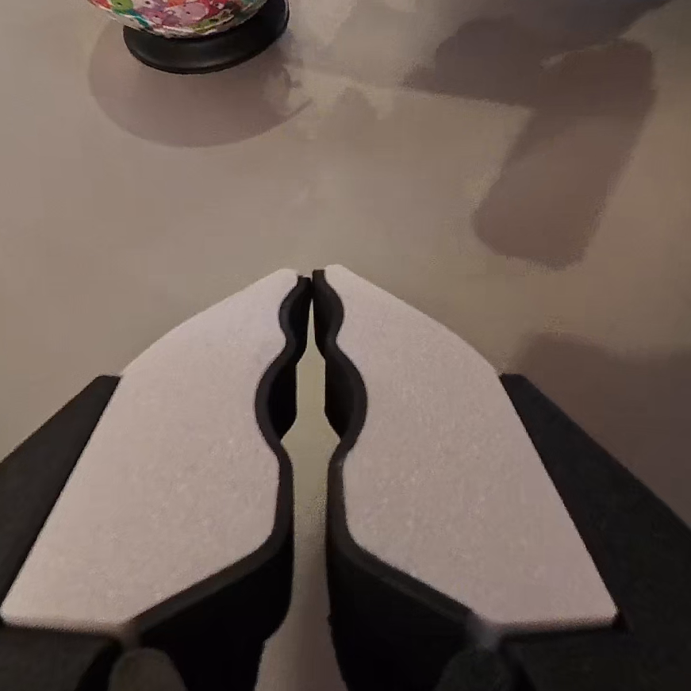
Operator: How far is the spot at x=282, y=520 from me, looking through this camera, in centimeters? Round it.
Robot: about 7 centimeters
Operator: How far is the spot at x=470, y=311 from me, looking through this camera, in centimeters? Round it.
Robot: about 25 centimeters
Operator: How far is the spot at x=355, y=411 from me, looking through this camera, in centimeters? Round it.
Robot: about 9 centimeters
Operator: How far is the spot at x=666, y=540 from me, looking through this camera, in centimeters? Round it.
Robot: about 7 centimeters
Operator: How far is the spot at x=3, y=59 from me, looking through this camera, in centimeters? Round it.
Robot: about 34 centimeters
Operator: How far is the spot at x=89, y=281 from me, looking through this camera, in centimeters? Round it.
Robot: about 26 centimeters
